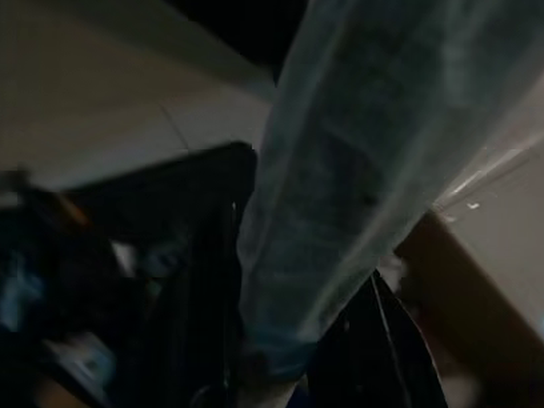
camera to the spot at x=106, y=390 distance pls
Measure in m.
0.637 m
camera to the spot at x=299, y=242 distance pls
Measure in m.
0.062 m
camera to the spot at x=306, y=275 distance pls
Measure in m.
0.064 m
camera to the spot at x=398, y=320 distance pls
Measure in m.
0.076 m
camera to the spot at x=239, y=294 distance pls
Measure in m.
0.071 m
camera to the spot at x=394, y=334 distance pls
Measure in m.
0.074 m
